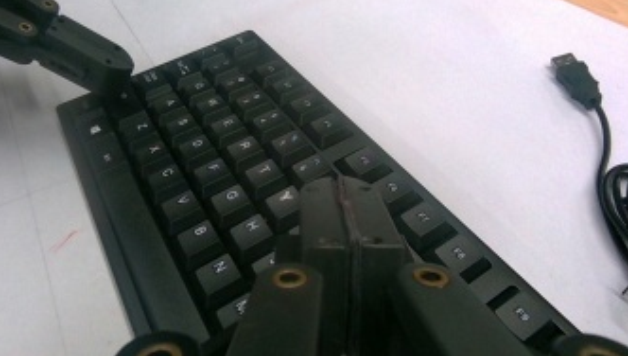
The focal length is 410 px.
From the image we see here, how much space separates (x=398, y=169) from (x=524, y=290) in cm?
6.9

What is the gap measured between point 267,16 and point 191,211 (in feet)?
0.655

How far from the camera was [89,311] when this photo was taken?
6.38 inches

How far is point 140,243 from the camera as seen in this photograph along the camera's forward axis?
0.534 feet

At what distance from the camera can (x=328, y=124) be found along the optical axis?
0.660 feet

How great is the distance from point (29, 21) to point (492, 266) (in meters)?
0.222

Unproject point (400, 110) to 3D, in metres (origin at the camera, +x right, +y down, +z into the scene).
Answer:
(0.050, -0.039, 0.241)

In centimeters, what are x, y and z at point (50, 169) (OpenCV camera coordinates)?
(-14.1, -0.5, 21.3)

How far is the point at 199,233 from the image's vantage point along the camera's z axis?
0.535ft

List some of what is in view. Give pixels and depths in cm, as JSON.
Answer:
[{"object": "keys", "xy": [210, 133], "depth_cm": 20.4}, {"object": "table", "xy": [511, 112], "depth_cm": 24.0}]

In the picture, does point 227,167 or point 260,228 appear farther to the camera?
point 227,167

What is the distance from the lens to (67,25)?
19.4 centimetres

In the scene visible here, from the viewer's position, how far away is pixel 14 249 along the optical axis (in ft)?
0.594

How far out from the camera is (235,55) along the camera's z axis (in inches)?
9.72

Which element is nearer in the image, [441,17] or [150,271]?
[150,271]

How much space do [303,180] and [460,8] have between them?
22.1cm

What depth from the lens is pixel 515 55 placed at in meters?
0.276

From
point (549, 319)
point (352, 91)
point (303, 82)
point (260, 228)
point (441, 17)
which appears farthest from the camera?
point (441, 17)
